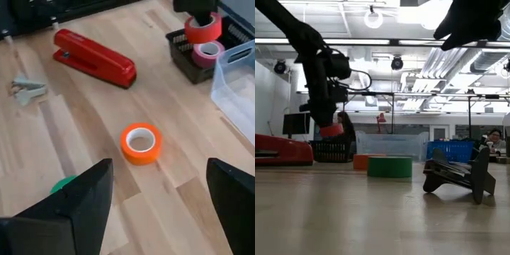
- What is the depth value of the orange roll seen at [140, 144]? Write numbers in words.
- thirty-seven centimetres
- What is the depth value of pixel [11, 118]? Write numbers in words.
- forty-one centimetres
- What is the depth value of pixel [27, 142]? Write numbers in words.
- thirty-eight centimetres
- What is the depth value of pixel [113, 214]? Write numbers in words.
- thirty-one centimetres
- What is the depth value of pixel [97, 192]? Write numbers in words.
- eight centimetres
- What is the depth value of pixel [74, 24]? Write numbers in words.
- fifty-six centimetres
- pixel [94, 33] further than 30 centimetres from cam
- yes
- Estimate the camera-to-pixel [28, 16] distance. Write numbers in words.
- fifty-two centimetres
